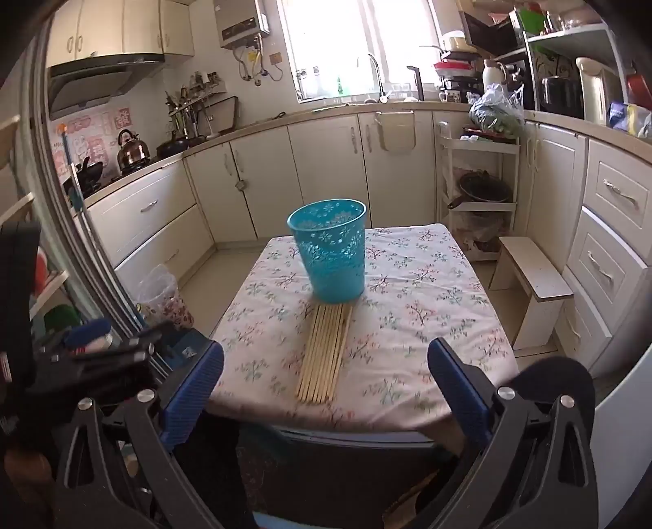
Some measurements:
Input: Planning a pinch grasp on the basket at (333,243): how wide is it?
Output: 10.8 cm
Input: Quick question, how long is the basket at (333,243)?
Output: 19.3 cm
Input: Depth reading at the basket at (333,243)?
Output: 37.9 cm
